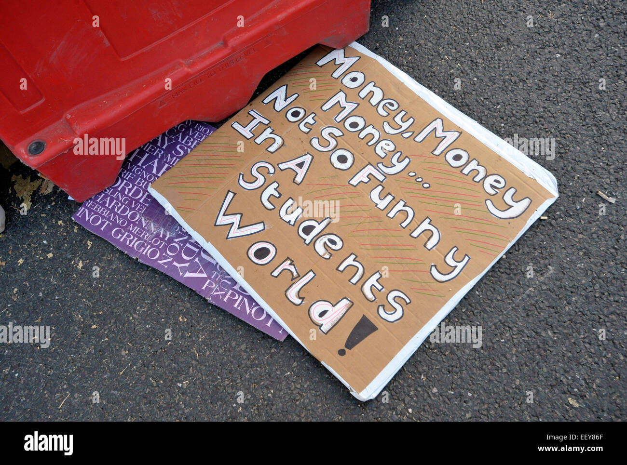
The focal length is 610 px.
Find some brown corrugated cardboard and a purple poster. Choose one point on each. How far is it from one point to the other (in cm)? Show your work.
Brown corrugated cardboard: at (357, 209), depth ≈ 96.7 cm
Purple poster: at (164, 231), depth ≈ 99.3 cm
Difference in the image plane ≈ 31.6 cm
Depth difference = 99.3 − 96.7 = 2.6 cm
Straight-line distance = √(difference in the image plane² + depth difference²) = √(31.6² + 2.6²) = 31.7 cm
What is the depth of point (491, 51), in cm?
106.8
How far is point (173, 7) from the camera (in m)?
0.877
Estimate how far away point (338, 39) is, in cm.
104.3
